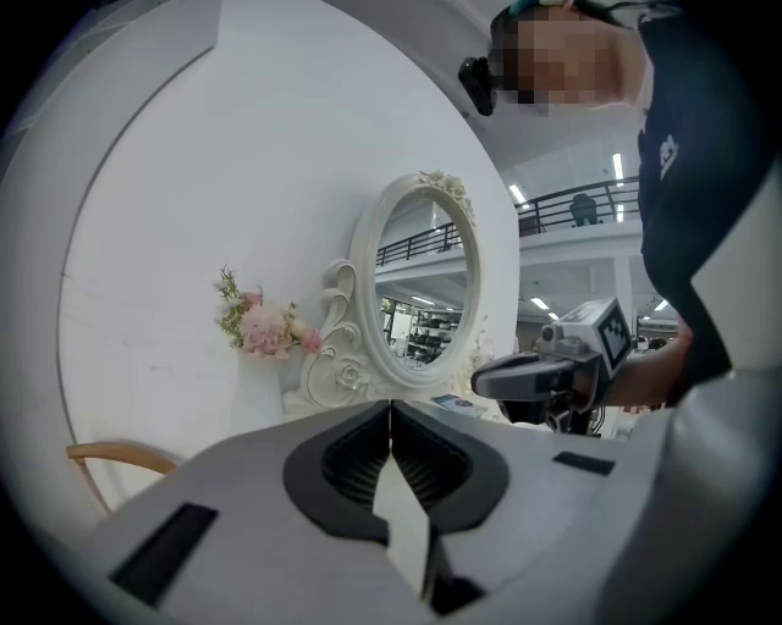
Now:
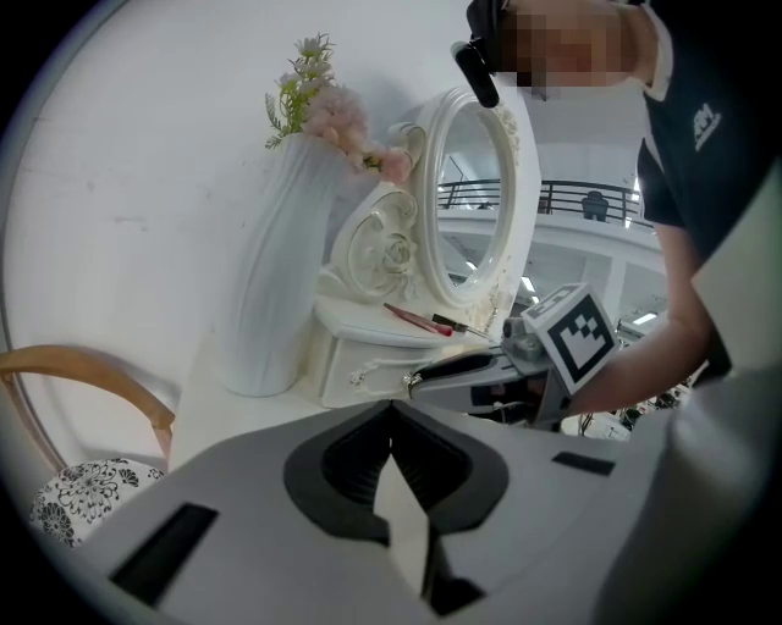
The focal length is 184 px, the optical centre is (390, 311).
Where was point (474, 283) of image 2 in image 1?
[449, 356]
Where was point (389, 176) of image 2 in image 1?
[310, 348]
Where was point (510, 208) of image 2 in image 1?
[476, 271]
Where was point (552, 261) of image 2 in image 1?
[556, 277]
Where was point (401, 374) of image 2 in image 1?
hidden
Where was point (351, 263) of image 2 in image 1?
[311, 390]
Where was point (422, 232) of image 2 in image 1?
[369, 346]
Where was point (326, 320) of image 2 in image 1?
hidden
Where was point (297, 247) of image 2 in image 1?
[261, 413]
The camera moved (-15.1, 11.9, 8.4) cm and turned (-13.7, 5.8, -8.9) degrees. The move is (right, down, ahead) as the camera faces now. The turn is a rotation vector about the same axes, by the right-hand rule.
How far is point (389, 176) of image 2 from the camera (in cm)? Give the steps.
In image 1: (310, 348)
Lens distortion: too large to triangulate
Depth ≈ 16.9 cm
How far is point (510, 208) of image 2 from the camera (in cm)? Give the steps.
In image 1: (476, 271)
Lens distortion: too large to triangulate
Depth ≈ 57.8 cm
